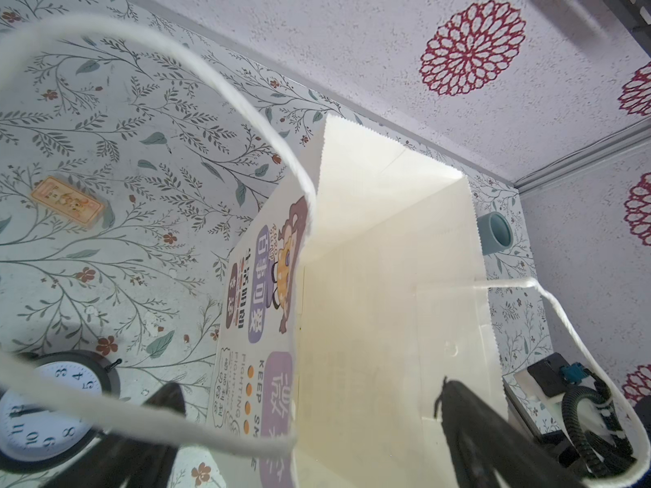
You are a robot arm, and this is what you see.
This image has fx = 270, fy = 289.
The actual distance between the point at (158, 359) and the point at (606, 236) is close to 944 millimeters.
The distance from the camera to the point at (158, 359) is 301 millimeters.
Along the camera's viewing axis, the point at (84, 306) is 282 millimeters out.
